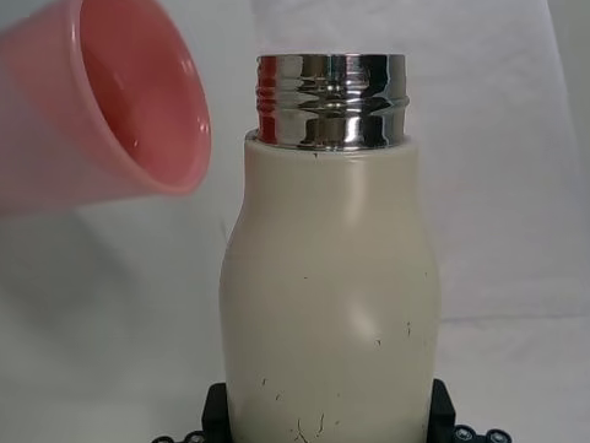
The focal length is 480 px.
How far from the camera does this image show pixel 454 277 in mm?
518

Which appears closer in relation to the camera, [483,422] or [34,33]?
[34,33]

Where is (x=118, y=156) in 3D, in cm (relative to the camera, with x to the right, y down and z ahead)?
(-4.7, -1.7, 13.1)

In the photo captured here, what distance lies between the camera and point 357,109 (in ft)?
0.389

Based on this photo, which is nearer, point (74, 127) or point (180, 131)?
point (74, 127)

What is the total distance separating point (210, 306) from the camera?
32.1 centimetres

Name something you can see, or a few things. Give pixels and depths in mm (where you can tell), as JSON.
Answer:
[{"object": "cup lid", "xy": [97, 98]}, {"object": "thermos", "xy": [329, 306], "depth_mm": 124}]

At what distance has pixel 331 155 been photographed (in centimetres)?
11.9

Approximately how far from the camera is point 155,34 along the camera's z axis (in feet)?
0.563

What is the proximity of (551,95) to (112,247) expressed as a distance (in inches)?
17.93

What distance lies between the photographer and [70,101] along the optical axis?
0.124 m

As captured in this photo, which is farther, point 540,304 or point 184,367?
point 540,304

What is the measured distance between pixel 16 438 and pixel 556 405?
0.500m

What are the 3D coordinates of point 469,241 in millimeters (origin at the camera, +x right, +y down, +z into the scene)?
(188, 21, 514)

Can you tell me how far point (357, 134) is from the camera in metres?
0.119

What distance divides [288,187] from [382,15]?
49.2 centimetres

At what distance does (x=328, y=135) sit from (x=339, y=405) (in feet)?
0.243

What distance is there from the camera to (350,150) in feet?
0.391
